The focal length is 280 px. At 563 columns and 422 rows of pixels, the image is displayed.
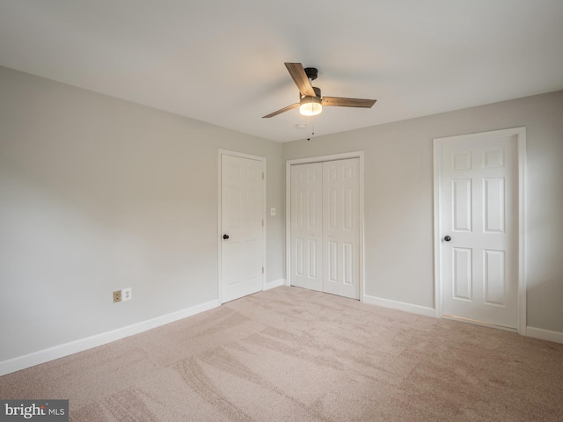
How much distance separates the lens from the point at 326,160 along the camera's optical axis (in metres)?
4.16

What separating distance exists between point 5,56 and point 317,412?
10.6 feet

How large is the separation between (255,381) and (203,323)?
4.12 feet

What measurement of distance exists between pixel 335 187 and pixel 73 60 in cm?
316

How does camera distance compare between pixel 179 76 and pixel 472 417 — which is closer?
pixel 472 417

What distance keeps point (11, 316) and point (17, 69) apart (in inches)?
75.8

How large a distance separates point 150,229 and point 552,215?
13.0ft

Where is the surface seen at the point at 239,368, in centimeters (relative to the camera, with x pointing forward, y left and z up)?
(223, 33, -126)

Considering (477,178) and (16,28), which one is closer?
(16,28)

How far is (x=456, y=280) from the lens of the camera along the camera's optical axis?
316 cm

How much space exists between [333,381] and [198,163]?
2.70 metres

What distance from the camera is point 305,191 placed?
4.42 meters

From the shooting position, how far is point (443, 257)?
3.22m

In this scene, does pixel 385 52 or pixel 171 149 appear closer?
pixel 385 52

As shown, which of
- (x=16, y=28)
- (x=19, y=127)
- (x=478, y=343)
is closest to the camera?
(x=16, y=28)

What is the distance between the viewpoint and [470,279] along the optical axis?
3086 mm

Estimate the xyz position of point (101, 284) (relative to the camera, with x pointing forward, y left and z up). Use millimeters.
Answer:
(2637, 1691, -690)

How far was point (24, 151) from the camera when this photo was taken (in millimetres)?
2234

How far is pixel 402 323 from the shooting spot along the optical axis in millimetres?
3105

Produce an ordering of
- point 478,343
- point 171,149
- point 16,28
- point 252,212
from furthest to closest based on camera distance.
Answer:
point 252,212 → point 171,149 → point 478,343 → point 16,28

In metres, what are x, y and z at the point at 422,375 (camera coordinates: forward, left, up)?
(2.13, -1.07, -1.26)

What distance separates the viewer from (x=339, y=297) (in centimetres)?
398

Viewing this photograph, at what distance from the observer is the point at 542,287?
2.71 meters
